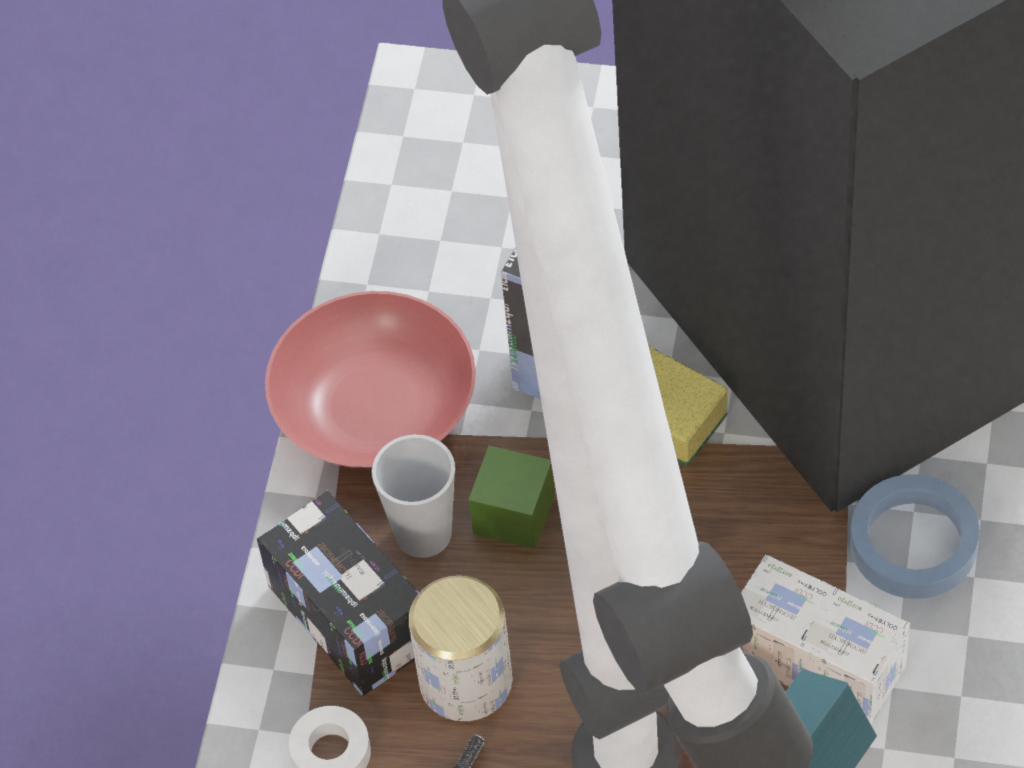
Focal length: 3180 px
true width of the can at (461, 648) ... 7 cm.
